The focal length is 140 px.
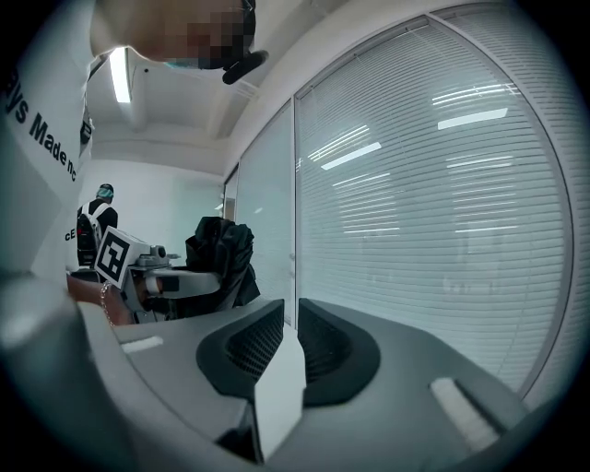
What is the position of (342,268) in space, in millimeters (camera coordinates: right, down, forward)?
(198, 145, 550)

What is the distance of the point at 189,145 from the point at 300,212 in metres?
3.314

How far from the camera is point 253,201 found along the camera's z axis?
1.285 meters

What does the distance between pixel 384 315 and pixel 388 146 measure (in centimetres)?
62.3

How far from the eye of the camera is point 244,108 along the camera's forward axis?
2149 millimetres

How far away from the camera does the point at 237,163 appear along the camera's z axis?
2002mm

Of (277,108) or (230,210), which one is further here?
(230,210)

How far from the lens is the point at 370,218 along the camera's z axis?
1.563 feet

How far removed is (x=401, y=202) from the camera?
15.45 inches

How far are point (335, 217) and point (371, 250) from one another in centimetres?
20.9

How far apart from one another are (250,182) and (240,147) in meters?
1.096

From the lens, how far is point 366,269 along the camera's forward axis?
1.559 ft

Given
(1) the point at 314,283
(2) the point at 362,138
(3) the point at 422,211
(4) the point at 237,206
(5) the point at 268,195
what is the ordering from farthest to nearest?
(4) the point at 237,206
(5) the point at 268,195
(1) the point at 314,283
(2) the point at 362,138
(3) the point at 422,211

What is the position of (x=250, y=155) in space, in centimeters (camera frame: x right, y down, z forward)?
(-54.4, -96.1, 152.8)

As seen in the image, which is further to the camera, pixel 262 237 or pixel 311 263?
pixel 262 237

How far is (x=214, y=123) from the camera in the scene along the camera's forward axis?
223.8cm

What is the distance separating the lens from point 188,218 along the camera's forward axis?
2218 mm
